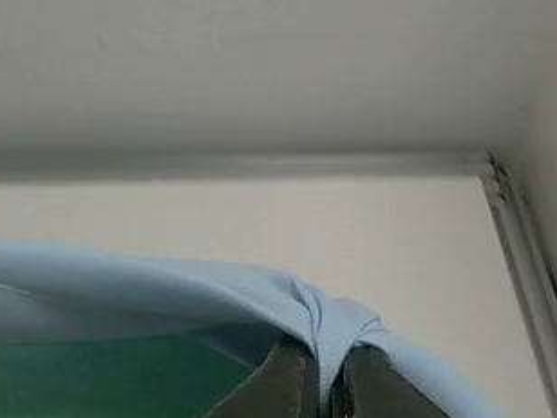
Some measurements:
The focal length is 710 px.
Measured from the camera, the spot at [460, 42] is 792 mm away.
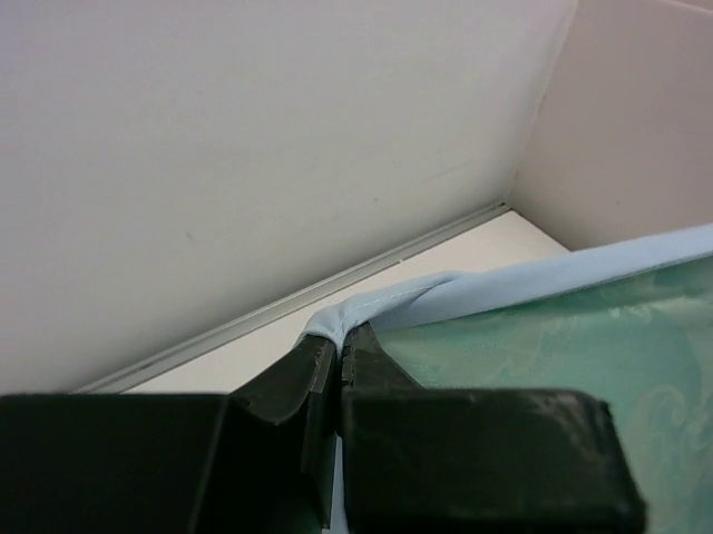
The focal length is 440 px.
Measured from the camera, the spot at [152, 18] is 480 mm away.
